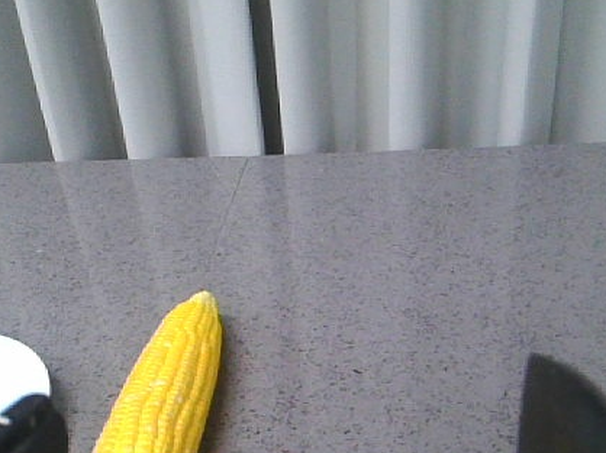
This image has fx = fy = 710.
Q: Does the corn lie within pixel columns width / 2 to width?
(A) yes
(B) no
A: (B)
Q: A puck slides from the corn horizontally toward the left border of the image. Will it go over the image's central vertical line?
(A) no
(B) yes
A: (A)
